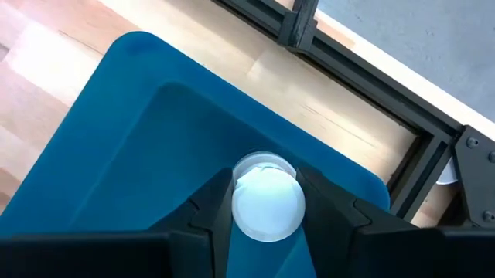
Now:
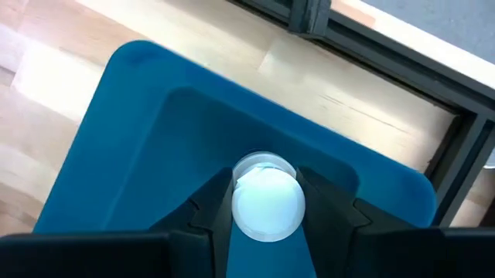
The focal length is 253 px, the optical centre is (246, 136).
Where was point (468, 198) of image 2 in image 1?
[420, 210]
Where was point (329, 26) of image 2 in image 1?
[313, 43]
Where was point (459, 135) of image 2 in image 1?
[418, 153]
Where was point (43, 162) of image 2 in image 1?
[25, 140]
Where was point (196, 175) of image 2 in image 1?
[178, 167]
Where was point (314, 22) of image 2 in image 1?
[300, 38]
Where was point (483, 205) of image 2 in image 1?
[434, 218]
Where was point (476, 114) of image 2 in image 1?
[432, 136]
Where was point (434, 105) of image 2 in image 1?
[399, 124]
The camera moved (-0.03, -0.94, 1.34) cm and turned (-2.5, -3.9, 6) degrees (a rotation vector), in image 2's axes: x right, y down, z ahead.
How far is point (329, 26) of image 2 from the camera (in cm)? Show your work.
In image 1: (313, 43)
Lens distortion: small
With the camera's turn undone = (313, 43) rotated by (2.5, 3.9, -6) degrees = (322, 21)
Shift in x = 322 - 329 = -7 px, too small to triangulate
Depth: about 17.3 cm
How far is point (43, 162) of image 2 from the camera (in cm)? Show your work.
In image 1: (25, 140)
Lens distortion: small
With the camera's turn undone = (25, 140) rotated by (2.5, 3.9, -6) degrees = (55, 150)
Shift in x = 55 - 43 = 12 px
Pixels from centre = 55 - 246 = -191 px
Depth = (focal length * move right - pixels from centre * move ahead) / shift = (253 * (-0.03) - (-191) * 1.34) / 12 = (-7.59 - (-255.94)) / 12 = 248.35 / 12 = 20.7 cm
